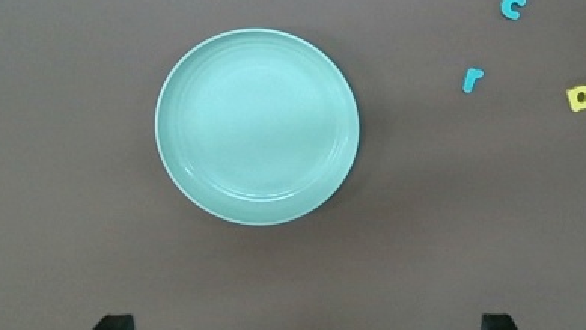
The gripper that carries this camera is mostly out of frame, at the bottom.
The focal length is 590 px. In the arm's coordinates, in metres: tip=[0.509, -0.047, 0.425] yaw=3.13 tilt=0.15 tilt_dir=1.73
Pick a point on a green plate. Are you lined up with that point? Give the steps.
Green plate: at (256, 115)
Spot straight below the gripper: (324, 70)
Gap right in the picture ≈ -0.069 m
Gap up in the picture ≈ -0.046 m
Picture right, in the arm's axes = (cos(yaw), sin(yaw)) = (cos(3.13), sin(3.13)) = (-1.000, 0.012)
Picture up, in the arm's axes = (-sin(yaw), cos(yaw)) = (-0.012, -1.000)
Move = gap right × picture right + gap up × picture up = -0.069 × (-1.000, 0.012) + (-0.046) × (-0.012, -1.000) = (0.070, 0.045) m
Target = tip + move = (0.509, -0.047) + (0.070, 0.045) = (0.579, -0.002) m
Distance to move = √(0.070² + 0.045²) = 0.083 m
Lined up (within 0.02 m)? 0.083 ≥ 0.02, so no
